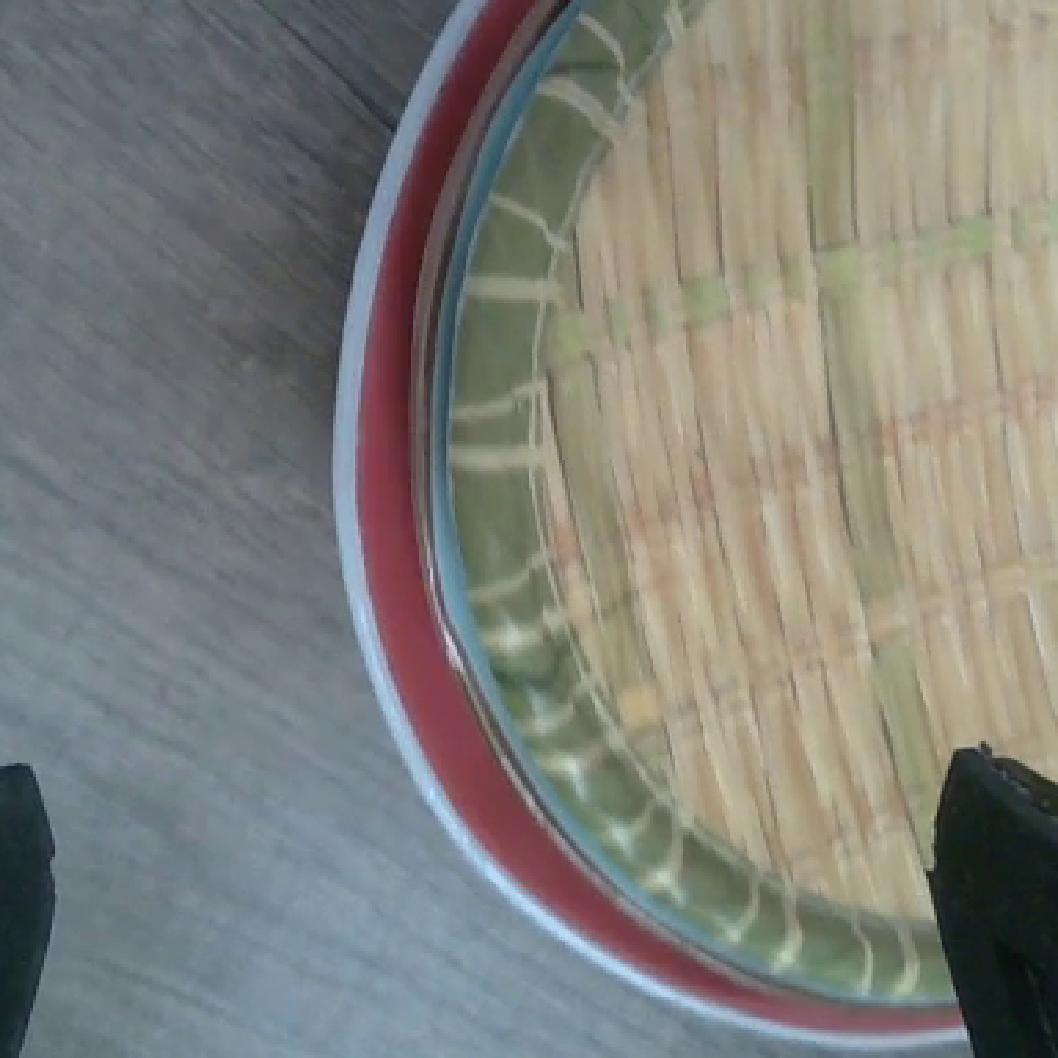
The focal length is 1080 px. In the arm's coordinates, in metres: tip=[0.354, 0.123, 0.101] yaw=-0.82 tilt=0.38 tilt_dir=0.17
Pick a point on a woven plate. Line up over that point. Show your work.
Woven plate: pixel (905, 422)
Spot straight below the gripper: (400, 634)
Gap right in the picture ≈ 0.077 m
Gap up in the picture ≈ 0.027 m
Picture right, in the arm's axes = (cos(yaw), sin(yaw)) = (cos(-0.82), sin(-0.82)) = (0.682, -0.731)
Picture up, in the arm's axes = (-sin(yaw), cos(yaw)) = (0.731, 0.682)
Move = gap right × picture right + gap up × picture up = 0.077 × (0.682, -0.731) + 0.027 × (0.731, 0.682) = (0.072, -0.038) m
Goal = tip + move = (0.354, 0.123) + (0.072, -0.038) = (0.426, 0.085) m
Distance to move = √(0.072² + (-0.038)²) = 0.081 m
Lined up before the move (within 0.02 m)? 0.081 ≥ 0.02, so no
